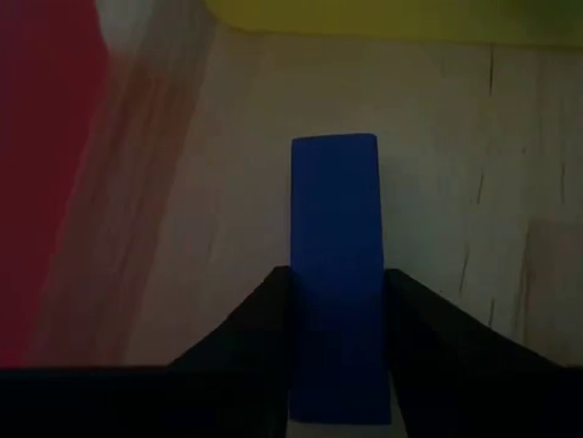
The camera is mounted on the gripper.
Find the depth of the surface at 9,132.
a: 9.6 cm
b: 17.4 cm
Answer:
a: 9.6 cm
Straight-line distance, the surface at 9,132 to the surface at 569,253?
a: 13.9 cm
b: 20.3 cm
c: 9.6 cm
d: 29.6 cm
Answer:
a: 13.9 cm
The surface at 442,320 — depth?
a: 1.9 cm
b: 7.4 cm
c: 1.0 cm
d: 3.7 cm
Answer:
b: 7.4 cm
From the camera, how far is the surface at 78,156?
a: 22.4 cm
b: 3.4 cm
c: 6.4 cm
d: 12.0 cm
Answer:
d: 12.0 cm
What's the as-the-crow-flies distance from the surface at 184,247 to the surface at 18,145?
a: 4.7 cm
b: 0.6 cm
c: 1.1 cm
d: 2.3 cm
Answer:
a: 4.7 cm
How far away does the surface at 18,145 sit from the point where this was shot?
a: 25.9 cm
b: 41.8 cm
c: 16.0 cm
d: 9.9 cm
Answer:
d: 9.9 cm
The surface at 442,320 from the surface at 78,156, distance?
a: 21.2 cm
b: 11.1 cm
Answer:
b: 11.1 cm
